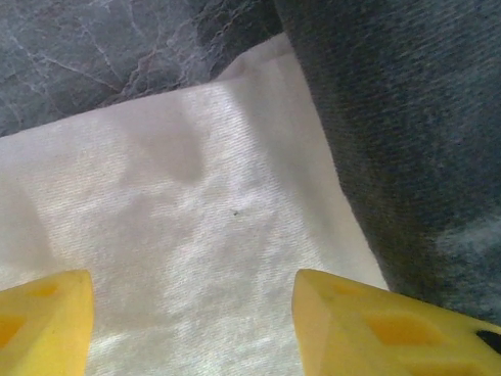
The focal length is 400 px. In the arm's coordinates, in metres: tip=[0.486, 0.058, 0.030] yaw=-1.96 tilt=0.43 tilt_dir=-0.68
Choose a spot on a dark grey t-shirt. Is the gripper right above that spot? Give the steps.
Dark grey t-shirt: at (394, 50)
Spot straight below the gripper: (188, 270)
Offset right in the picture ≈ 0.026 m
Offset up in the picture ≈ 0.050 m
Picture right, in the arm's axes = (cos(yaw), sin(yaw)) = (cos(-1.96), sin(-1.96)) = (-0.379, -0.925)
Picture up, in the arm's axes = (-sin(yaw), cos(yaw)) = (0.925, -0.379)
Move = offset right * picture right + offset up * picture up = 0.026 * (-0.379, -0.925) + 0.050 * (0.925, -0.379) = (0.036, -0.043) m
New position = tip + move = (0.486, 0.058) + (0.036, -0.043) = (0.522, 0.015) m
Length of the move = sqrt(0.036^2 + (-0.043)^2) = 0.056 m
Lined up (within 0.02 m)? 0.056 >= 0.02, so no
